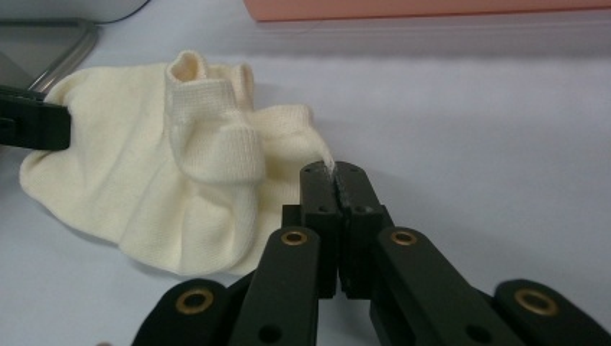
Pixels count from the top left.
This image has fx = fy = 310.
[INFO] point column 443, row 87 camera depth: 12.9 centimeters.
[INFO] point column 337, row 265 or point column 430, row 173 farther away: Point column 430, row 173.
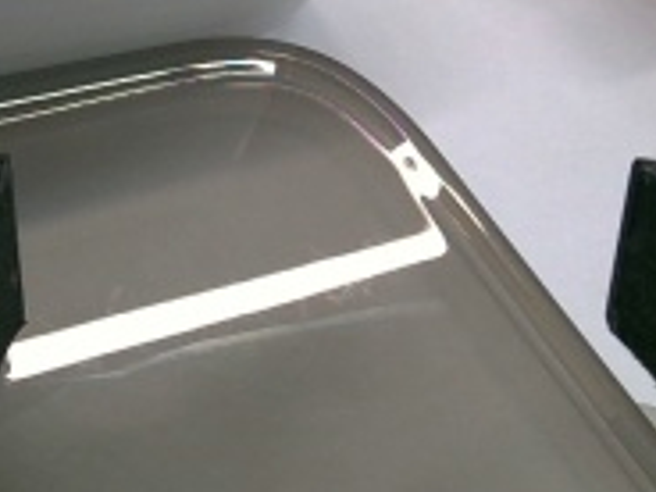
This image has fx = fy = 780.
[INFO] point column 361, row 458 camera depth: 12.8 centimeters.
[INFO] point column 361, row 212 or point column 475, row 76 farther away: Point column 475, row 76.
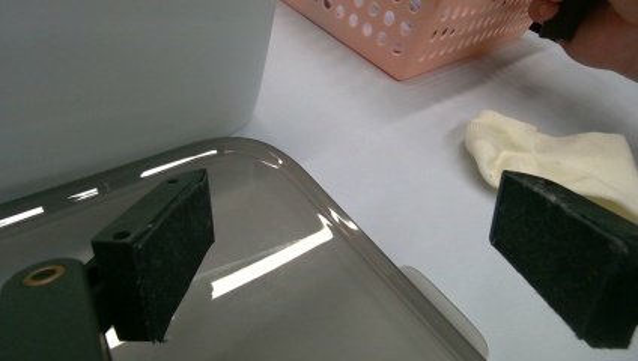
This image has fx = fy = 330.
[INFO] point column 494, row 68 camera depth: 31.2 centimeters.
[INFO] point column 423, row 345 or point column 388, row 127 farther away: Point column 388, row 127.
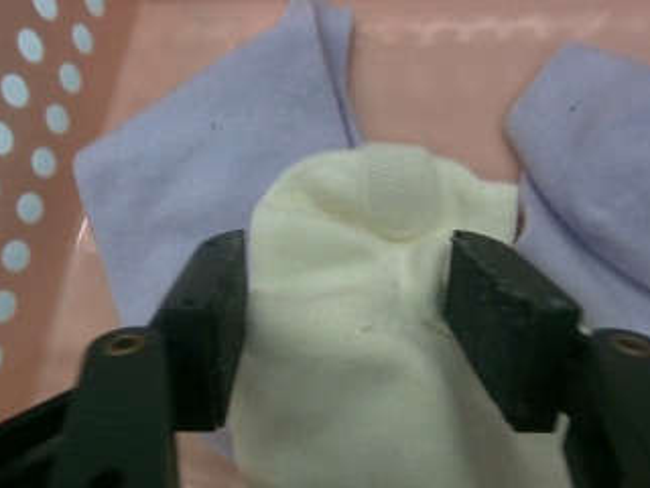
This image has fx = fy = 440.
[INFO] point column 165, row 228 camera depth: 13.1 centimeters.
[INFO] point column 638, row 194 or point column 78, row 68 farther away: Point column 78, row 68.
